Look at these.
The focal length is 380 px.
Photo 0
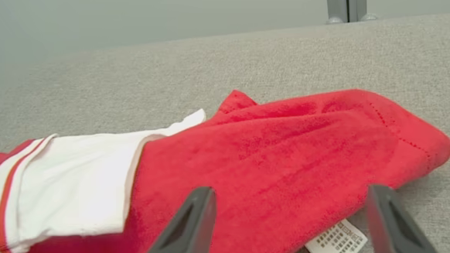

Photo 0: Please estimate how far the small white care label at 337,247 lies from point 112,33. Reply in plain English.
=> Around 85.6 centimetres.
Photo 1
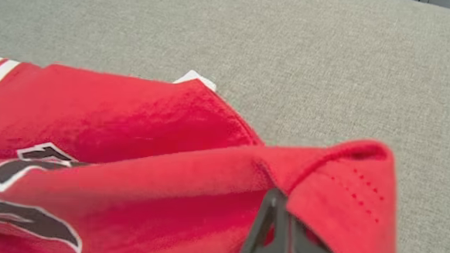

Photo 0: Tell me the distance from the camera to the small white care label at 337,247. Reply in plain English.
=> I'd estimate 17.1 centimetres.
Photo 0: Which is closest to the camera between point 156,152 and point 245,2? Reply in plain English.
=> Pretty sure it's point 156,152.
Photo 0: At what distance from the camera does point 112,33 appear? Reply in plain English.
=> 92.6 centimetres, roughly.
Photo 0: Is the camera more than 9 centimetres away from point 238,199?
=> Yes
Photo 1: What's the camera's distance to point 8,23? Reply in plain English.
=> I'd estimate 39.3 centimetres.
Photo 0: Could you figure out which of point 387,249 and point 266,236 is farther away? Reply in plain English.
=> It would be point 266,236.
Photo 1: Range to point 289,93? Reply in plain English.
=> Its depth is about 28.5 centimetres.
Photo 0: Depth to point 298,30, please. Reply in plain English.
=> That's 40.5 centimetres.
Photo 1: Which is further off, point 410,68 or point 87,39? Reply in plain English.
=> Farther: point 87,39
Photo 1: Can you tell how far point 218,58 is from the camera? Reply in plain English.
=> About 32.1 centimetres from the camera.
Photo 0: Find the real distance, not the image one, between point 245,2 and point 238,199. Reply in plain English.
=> They're about 68.6 centimetres apart.
